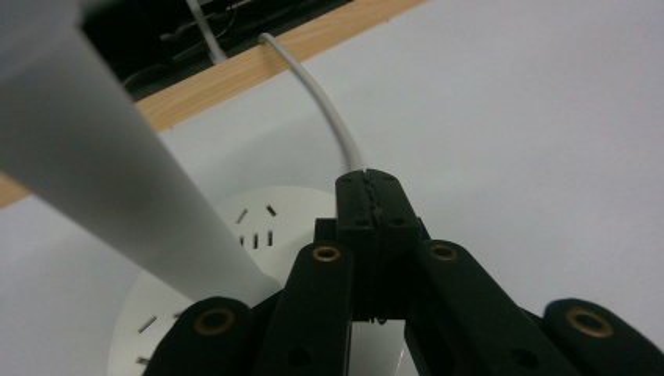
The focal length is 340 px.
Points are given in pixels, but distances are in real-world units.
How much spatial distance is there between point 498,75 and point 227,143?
0.611 feet

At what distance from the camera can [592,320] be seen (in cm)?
5.6

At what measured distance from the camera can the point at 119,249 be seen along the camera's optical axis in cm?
7.7

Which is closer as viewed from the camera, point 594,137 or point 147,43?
point 594,137

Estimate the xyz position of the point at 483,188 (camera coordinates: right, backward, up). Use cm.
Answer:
(7.7, -17.4, 0.0)

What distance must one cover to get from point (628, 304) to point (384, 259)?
4.69 inches

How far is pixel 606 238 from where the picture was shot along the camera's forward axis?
14.7 cm

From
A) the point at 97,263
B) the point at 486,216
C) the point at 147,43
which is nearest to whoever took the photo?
the point at 486,216

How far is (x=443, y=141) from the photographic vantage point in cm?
19.8

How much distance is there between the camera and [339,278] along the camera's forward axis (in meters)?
0.06

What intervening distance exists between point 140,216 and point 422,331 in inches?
2.52

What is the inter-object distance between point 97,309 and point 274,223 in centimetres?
11.1

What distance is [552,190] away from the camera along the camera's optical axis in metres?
0.17

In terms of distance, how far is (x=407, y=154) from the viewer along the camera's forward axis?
0.646 feet

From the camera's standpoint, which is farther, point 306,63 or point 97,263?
point 306,63

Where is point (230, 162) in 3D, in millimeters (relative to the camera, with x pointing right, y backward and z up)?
(-65, -219, 17)

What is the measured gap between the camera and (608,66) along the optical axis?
0.21m
